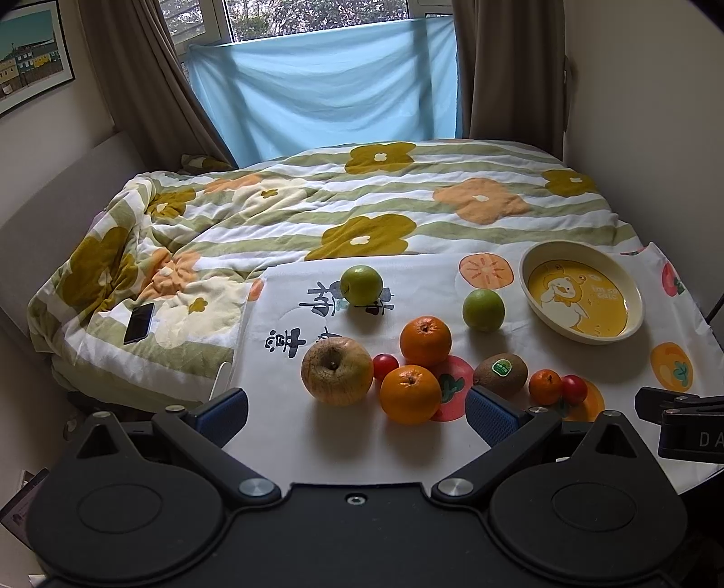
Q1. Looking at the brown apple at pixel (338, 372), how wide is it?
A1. 2.8 inches.

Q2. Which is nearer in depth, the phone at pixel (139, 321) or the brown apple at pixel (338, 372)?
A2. The brown apple.

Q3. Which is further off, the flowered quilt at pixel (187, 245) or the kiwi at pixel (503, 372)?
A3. The flowered quilt.

